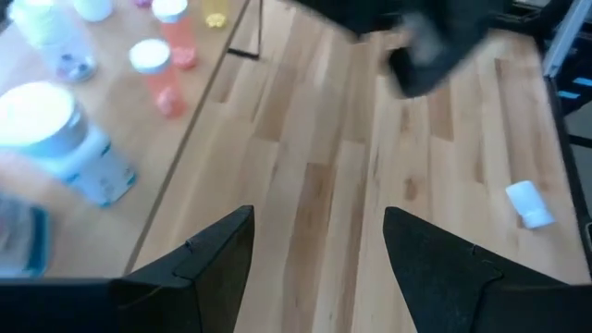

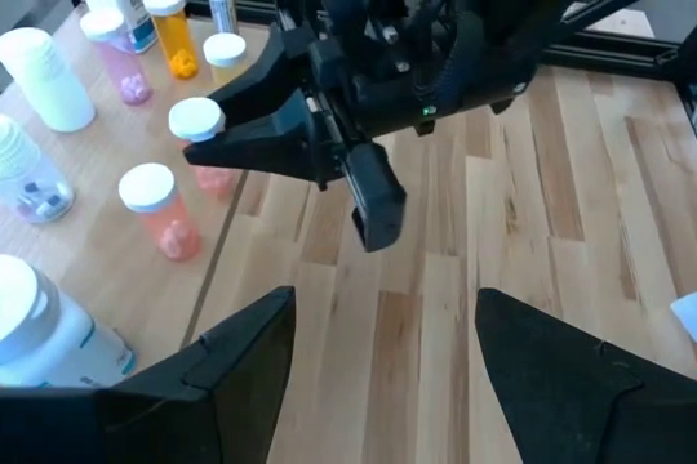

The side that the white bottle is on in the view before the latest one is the left.
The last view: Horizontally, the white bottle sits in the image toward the left.
